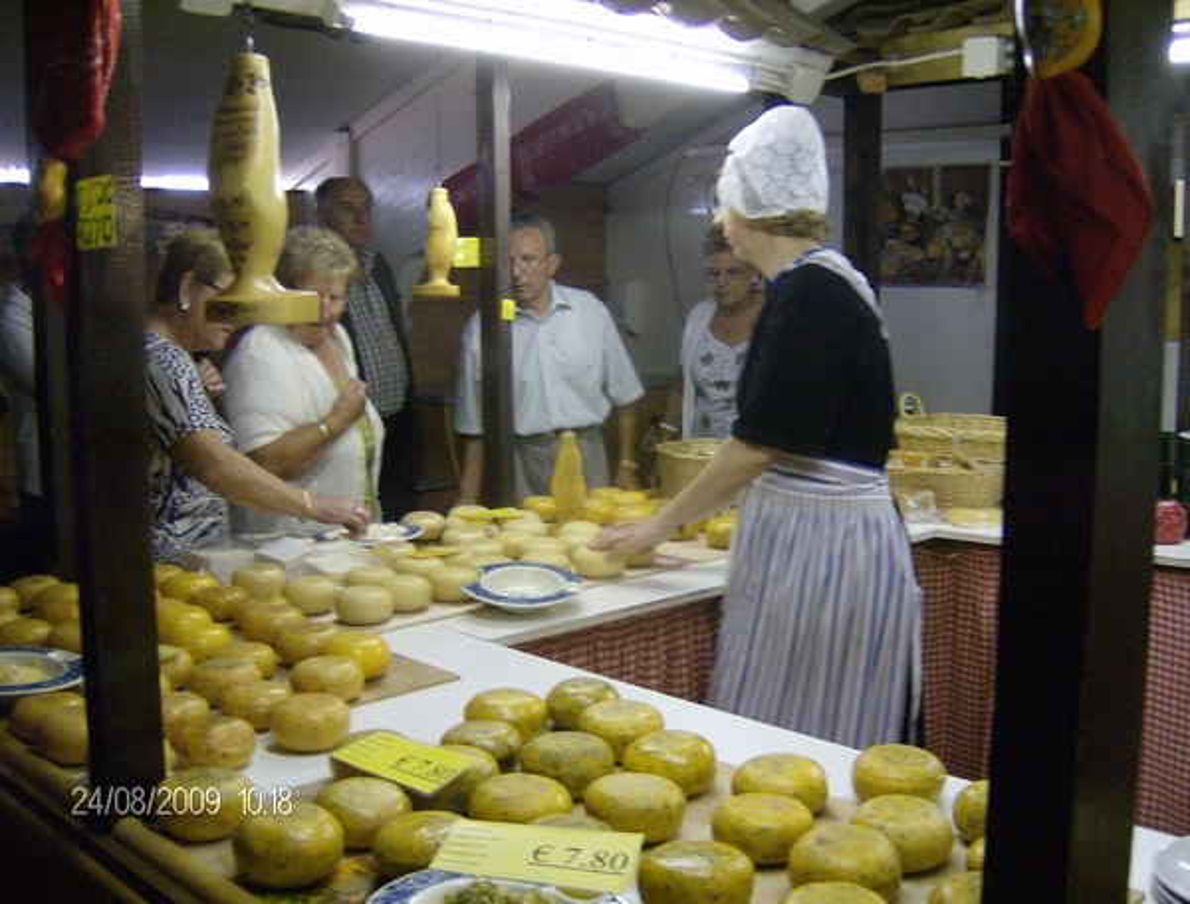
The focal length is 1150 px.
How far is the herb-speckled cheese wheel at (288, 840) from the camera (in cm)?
130.3
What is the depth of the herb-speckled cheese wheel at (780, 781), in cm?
149.9
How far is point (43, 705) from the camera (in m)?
1.802
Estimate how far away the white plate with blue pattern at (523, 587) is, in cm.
265.6
